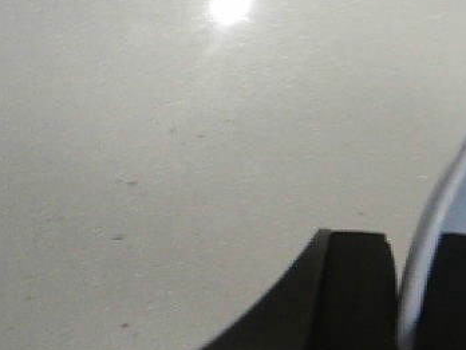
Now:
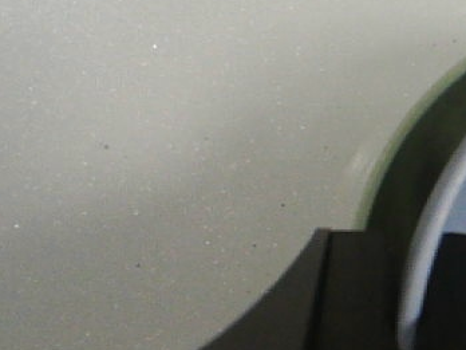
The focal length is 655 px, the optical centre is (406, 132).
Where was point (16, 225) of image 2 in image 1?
out of view
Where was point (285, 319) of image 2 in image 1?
on the gripper
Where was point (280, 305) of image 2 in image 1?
on the gripper
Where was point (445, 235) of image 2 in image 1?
on the gripper
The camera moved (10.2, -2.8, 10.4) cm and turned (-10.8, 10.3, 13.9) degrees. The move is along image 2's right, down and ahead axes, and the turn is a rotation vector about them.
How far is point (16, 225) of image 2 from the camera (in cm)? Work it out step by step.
Same point in image 1: out of view, so can't triangulate
Depth ≈ 18.5 cm
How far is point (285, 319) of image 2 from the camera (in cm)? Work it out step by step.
Same point in image 1: it moves with the camera, so can't triangulate
Depth ≈ 8.4 cm
